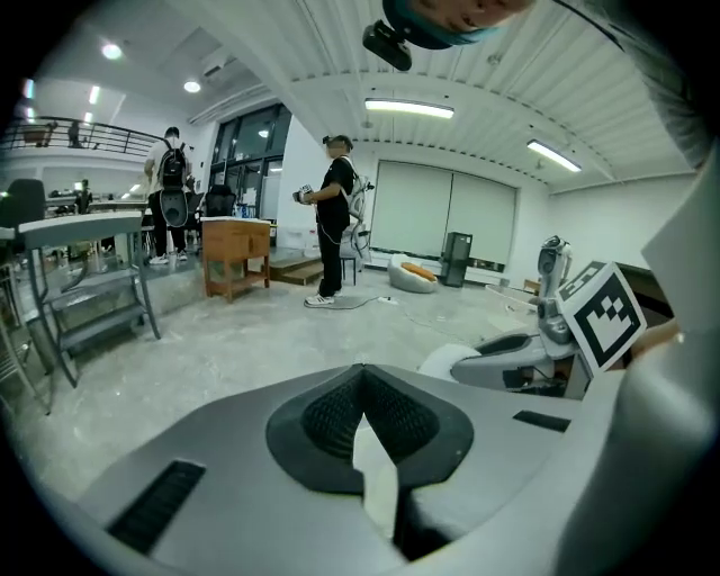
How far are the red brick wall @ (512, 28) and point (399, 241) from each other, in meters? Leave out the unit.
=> not found
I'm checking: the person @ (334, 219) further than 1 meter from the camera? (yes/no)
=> yes
